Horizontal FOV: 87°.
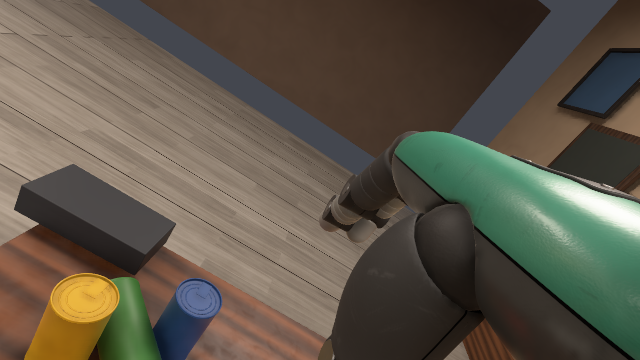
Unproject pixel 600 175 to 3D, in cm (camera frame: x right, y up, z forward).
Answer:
(185.6, 3.0, 223.8)

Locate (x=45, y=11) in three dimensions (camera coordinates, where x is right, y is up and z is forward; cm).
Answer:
(-243.7, 149.6, 300.2)

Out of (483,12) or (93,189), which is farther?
(483,12)

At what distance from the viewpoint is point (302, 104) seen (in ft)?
18.72

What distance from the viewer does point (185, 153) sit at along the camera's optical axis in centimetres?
243.4

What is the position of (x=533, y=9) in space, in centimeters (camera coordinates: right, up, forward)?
(311.7, 249.0, 493.7)

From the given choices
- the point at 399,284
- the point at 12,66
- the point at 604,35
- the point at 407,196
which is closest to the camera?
the point at 399,284

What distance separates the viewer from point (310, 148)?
13.899ft

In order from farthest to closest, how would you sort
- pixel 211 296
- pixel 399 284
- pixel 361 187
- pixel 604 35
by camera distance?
1. pixel 604 35
2. pixel 211 296
3. pixel 361 187
4. pixel 399 284

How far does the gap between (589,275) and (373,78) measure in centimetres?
570.8

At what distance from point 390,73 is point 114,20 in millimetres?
3810

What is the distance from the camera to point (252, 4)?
5.21 meters

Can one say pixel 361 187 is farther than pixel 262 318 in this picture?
No

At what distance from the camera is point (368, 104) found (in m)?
5.62

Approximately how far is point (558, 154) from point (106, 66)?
382.6cm

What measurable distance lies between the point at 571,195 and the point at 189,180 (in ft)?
7.55

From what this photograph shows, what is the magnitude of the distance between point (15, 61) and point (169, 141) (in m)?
1.01

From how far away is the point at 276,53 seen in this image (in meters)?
5.44

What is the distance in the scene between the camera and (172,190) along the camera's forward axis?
79.26 inches

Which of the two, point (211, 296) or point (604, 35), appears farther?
point (604, 35)

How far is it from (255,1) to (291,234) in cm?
428.2

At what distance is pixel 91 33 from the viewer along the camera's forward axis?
3195mm

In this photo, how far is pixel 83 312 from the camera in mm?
344
